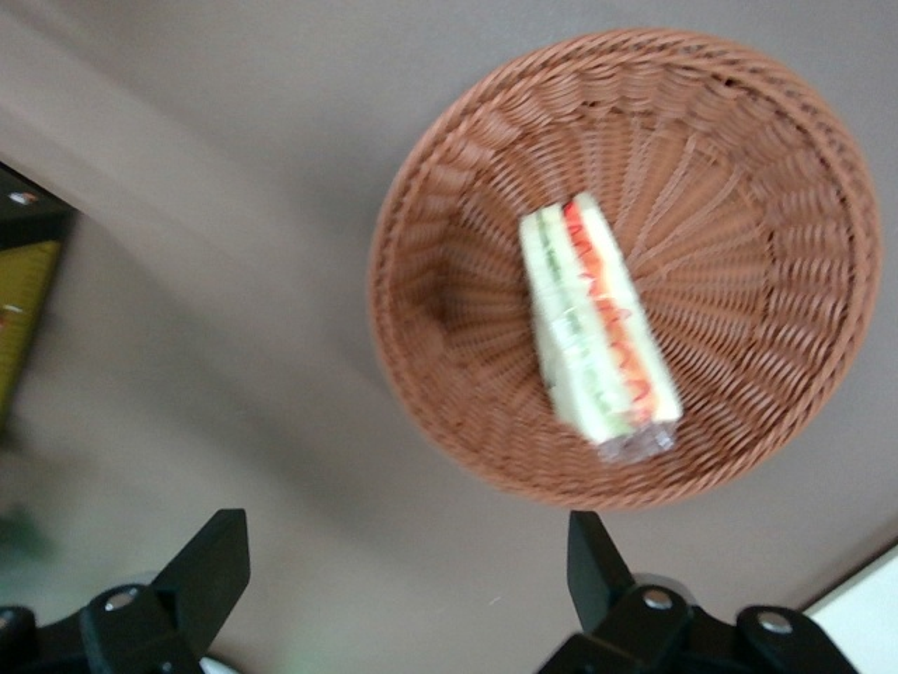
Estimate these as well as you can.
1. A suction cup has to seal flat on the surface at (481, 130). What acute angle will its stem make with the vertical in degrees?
64
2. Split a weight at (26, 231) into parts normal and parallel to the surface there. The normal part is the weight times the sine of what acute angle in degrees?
3
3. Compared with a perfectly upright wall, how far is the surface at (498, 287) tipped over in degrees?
82
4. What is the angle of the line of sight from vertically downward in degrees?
21
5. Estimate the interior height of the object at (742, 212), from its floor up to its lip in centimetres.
4.6
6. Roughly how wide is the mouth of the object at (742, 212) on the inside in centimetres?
27.4
